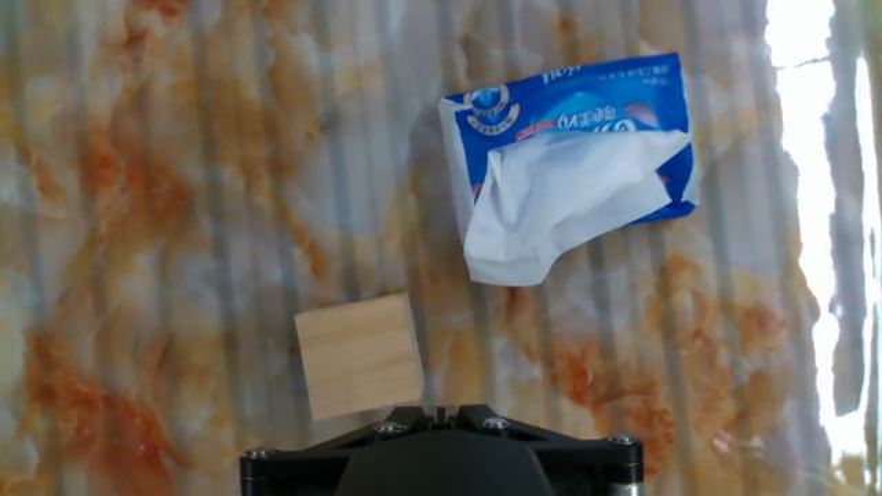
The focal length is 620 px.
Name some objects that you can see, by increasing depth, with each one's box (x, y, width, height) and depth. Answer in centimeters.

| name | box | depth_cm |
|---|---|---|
| wooden block | [295, 293, 128, 126] | 34.4 |
| blue tissue pack | [438, 54, 261, 168] | 35.7 |

